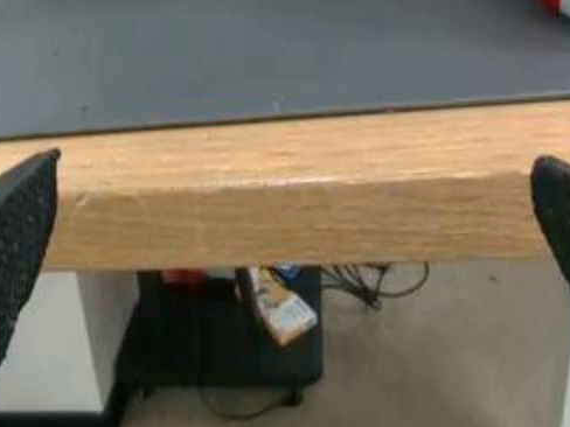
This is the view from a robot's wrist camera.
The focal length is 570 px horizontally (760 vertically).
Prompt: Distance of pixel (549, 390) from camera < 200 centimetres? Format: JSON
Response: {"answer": true}

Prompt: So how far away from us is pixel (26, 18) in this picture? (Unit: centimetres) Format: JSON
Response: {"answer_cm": 34}

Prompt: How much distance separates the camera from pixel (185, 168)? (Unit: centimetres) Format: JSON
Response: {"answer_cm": 16}

